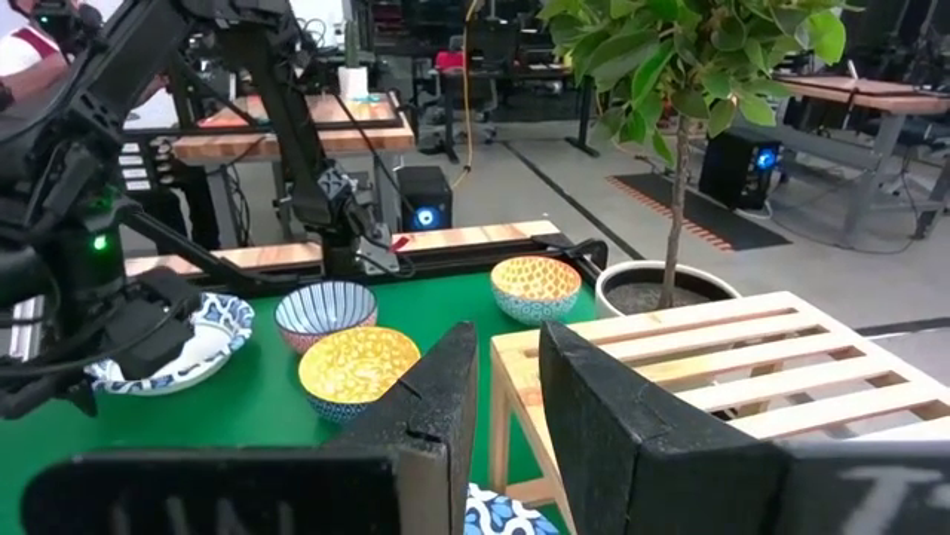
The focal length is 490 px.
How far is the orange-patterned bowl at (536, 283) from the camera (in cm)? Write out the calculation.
True size ≈ 11.6 cm
Edge pixels: (493, 290), (579, 290)
Size in pixels = 579 - 493 = 86 px
Depth = focal length × true size / size in pixels = 490 × 11.6 / 86 = 66.1 cm
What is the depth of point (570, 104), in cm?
571.2
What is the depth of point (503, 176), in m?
4.26
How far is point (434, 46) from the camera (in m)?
4.85
